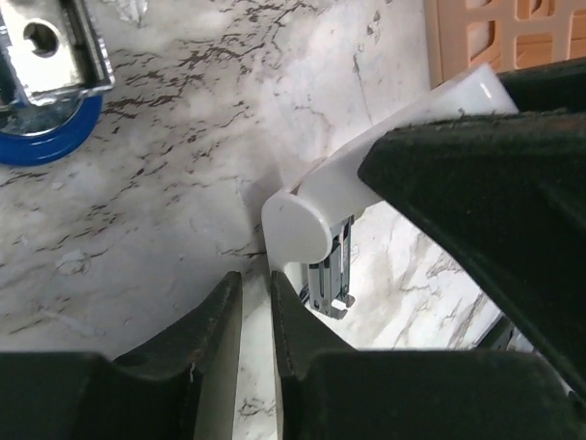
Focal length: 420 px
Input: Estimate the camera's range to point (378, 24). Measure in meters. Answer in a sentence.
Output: From the lens, point (378, 24) is about 0.182 m away.
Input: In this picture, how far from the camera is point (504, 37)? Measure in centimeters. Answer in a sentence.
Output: From the lens, point (504, 37) is about 18.9 cm away.
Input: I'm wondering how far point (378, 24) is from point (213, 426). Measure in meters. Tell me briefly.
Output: Straight-line distance, point (213, 426) to point (378, 24): 0.169 m.
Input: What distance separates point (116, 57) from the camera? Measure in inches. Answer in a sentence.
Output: Looking through the camera, point (116, 57) is about 4.2 in away.
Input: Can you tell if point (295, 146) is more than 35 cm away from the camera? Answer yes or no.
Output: no
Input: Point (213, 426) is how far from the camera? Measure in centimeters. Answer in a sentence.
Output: The range from the camera to point (213, 426) is 8.0 cm.
